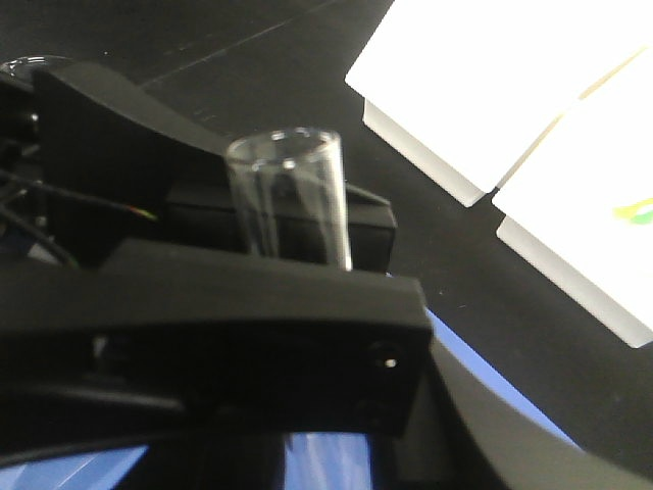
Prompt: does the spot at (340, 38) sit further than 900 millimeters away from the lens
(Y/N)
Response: N

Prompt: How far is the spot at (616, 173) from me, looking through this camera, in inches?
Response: 15.4 inches

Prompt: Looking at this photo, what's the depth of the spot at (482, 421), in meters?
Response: 0.073 meters

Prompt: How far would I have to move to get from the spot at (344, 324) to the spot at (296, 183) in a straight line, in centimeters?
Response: 3.6 centimeters

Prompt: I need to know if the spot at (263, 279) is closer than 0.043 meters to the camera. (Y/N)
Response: N

